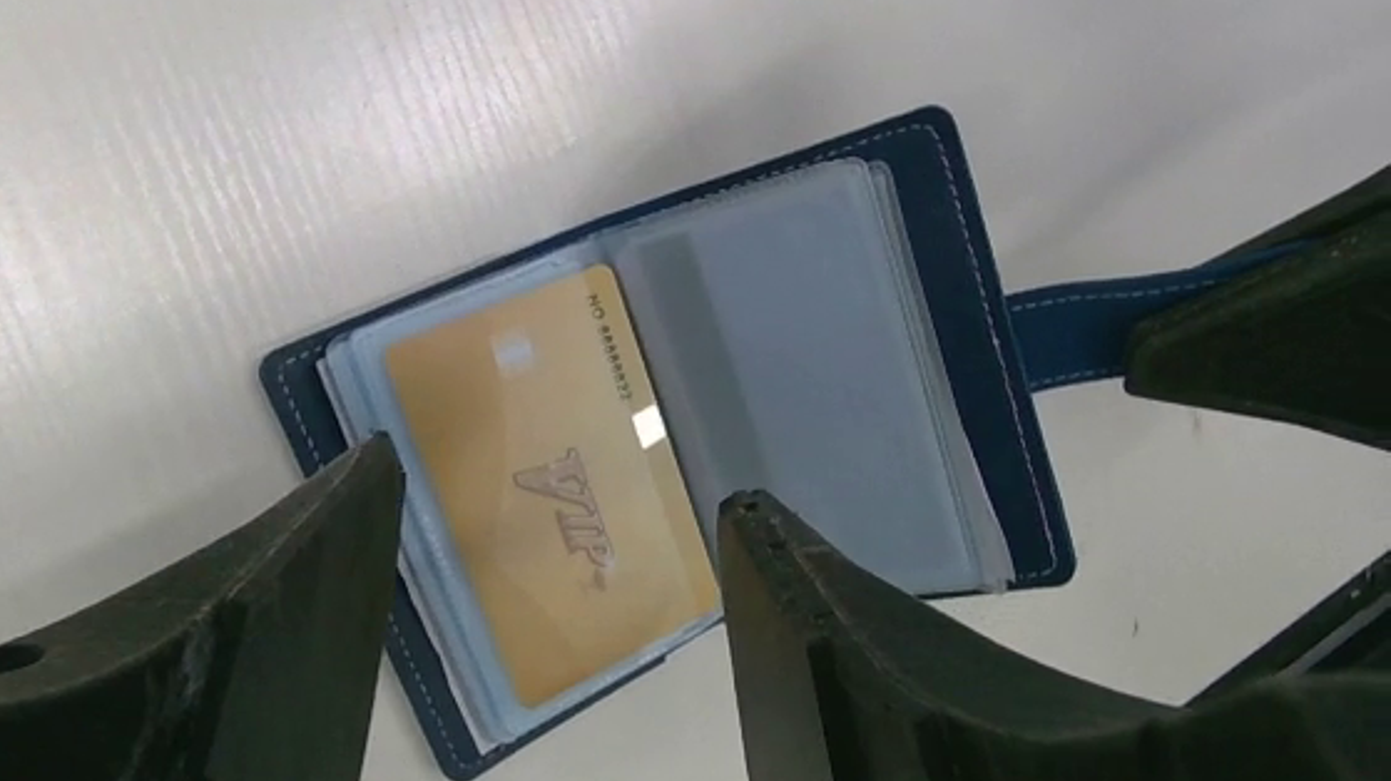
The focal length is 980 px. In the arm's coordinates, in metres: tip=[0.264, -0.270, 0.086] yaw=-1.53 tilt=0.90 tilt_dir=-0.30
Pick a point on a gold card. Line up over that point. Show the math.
Gold card: pixel (526, 396)
Going straight down, the gripper lands at: (459, 469)
Error right in the picture ≈ 0.014 m
Error up in the picture ≈ 0.014 m
Picture right, in the arm's axes = (cos(yaw), sin(yaw)) = (cos(-1.53), sin(-1.53)) = (0.041, -0.999)
Picture up, in the arm's axes = (-sin(yaw), cos(yaw)) = (0.999, 0.041)
Move = error right × picture right + error up × picture up = 0.014 × (0.041, -0.999) + 0.014 × (0.999, 0.041) = (0.015, -0.013) m
Goal = tip + move = (0.264, -0.270) + (0.015, -0.013) = (0.279, -0.283) m
Distance to move = √(0.015² + (-0.013)²) = 0.01985 m
Lined up before the move (within 0.02 m)? 0.01985 < 0.02, so yes
